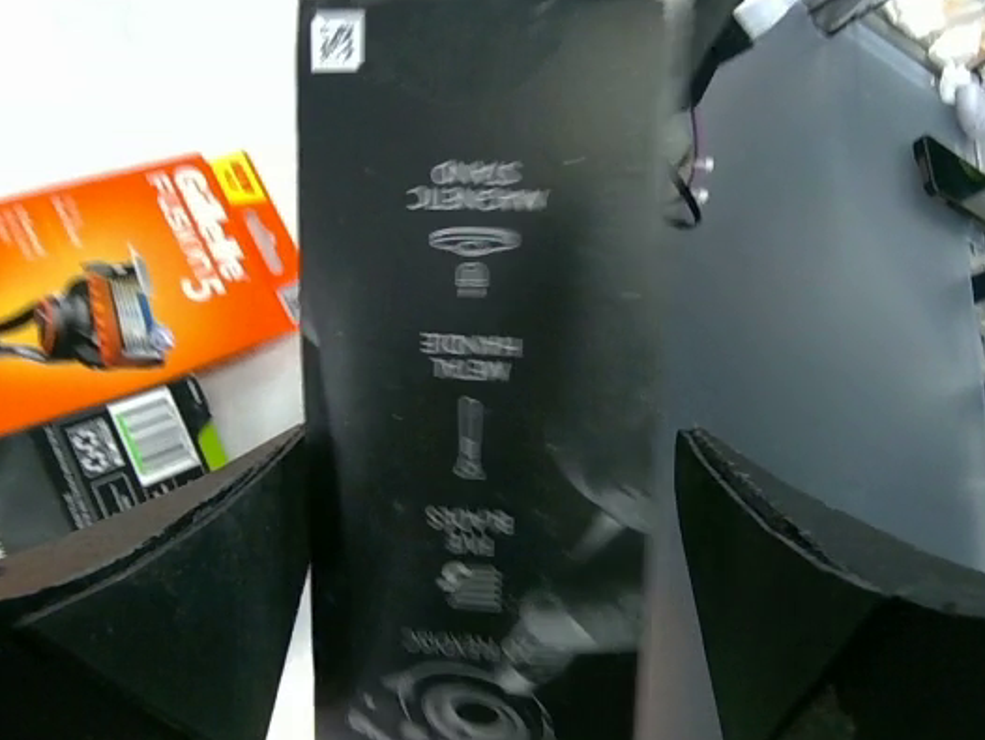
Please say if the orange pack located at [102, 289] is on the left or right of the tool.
Left.
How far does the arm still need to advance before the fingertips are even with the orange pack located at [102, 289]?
140 millimetres.
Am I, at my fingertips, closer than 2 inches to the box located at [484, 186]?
No.
